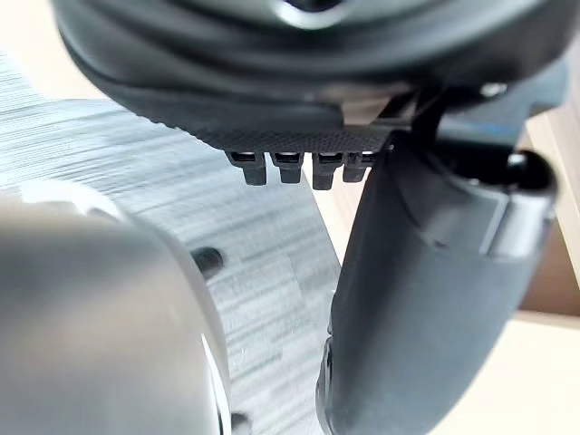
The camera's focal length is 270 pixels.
I need to know: is point <187, 401> nearer the camera than point <140, 182> is? -> yes
Guess how far point <132, 410> is from the lens. (in mm) Digits only. -> 107
Could you check if point <115, 323> is closer to the camera than 290 millimeters? -> yes
What is the depth value of point <78, 130>? (in mm) Digits only. -> 535
What's the camera's distance to point <259, 339>? (in mm) Digits only. -> 606
Distance of point <231, 217> from the lens? (in mm) Digits only. -> 621
